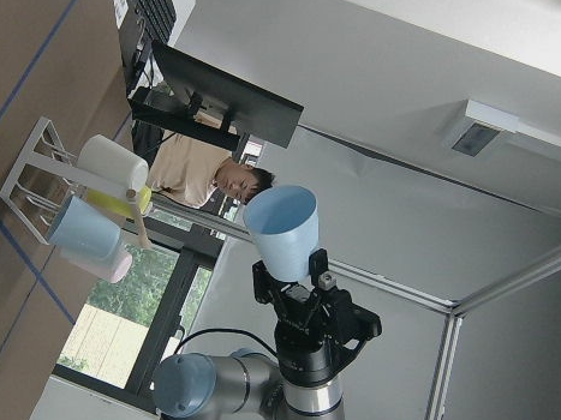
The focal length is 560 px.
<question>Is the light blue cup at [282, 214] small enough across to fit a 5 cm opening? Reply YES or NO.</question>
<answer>NO</answer>
